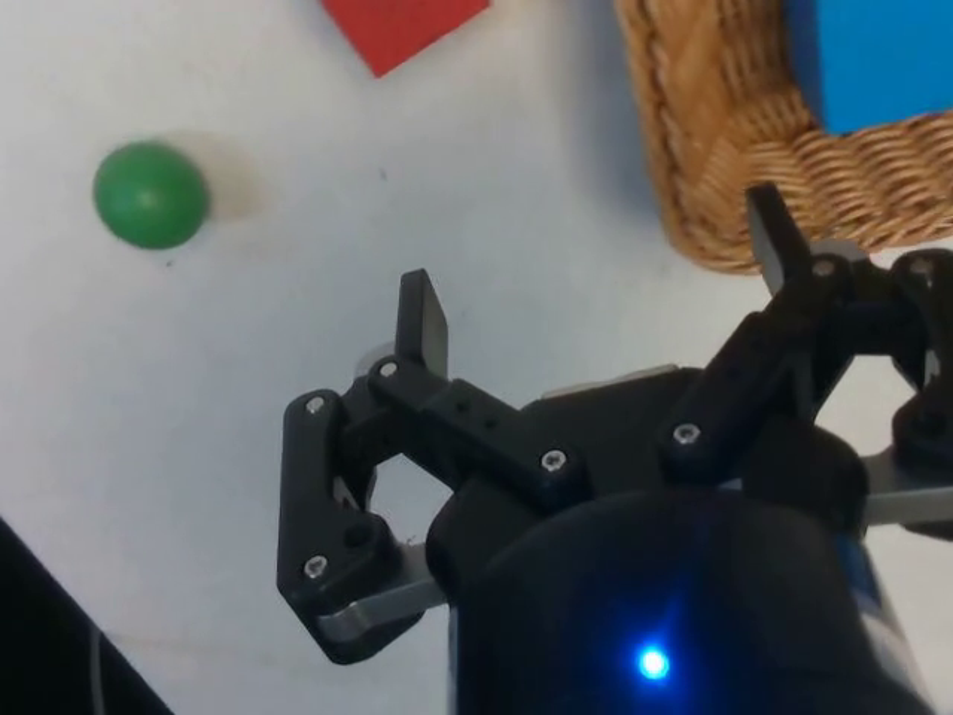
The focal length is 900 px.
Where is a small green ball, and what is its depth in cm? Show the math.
Location: (152, 192)
Endpoints: (112, 233), (188, 157)
Size in pixels = √((188 − 112)² + (233 − 157)²) = 107 px
Actual size ≈ 4.4 cm
Distance = focal length × actual size ÷ size in pixels = 900 × 4.4 ÷ 107 = 37.0 cm
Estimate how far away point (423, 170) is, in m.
0.391
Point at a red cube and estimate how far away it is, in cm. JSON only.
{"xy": [402, 26], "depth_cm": 30.1}
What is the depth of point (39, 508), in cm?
54.3
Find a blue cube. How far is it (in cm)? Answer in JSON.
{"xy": [879, 61], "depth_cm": 28.4}
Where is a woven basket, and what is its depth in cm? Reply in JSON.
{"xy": [700, 164], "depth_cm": 33.4}
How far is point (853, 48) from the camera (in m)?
0.283
